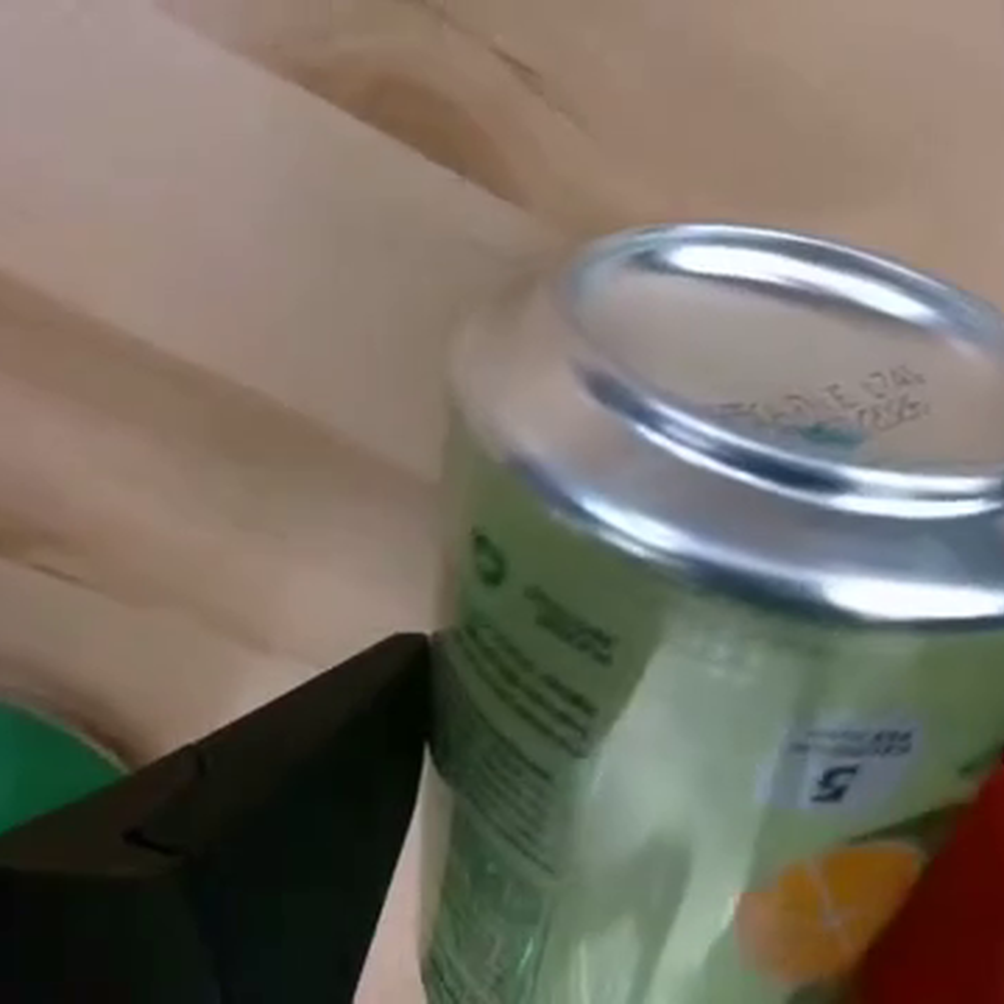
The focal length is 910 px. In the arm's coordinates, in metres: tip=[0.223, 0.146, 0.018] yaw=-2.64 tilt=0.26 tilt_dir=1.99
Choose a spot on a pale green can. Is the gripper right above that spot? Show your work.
Pale green can: at (726, 642)
Spot straight below the gripper: (725, 661)
Gap right in the picture ~ -0.002 m
Gap up in the picture ~ 0.023 m
Picture right, in the arm's axes = (cos(yaw), sin(yaw)) = (cos(-2.64), sin(-2.64)) = (-0.877, -0.481)
Picture up, in the arm's axes = (-sin(yaw), cos(yaw)) = (0.481, -0.877)
Move = gap right * picture right + gap up * picture up = -0.002 * (-0.877, -0.481) + 0.023 * (0.481, -0.877) = (0.013, -0.019) m
Goal = tip + move = (0.223, 0.146) + (0.013, -0.019) = (0.236, 0.127) m
Distance to move = sqrt(0.013**2 + (-0.019)**2) = 0.023 m
Lined up (within 0.02 m)? 0.023 >= 0.02, so no
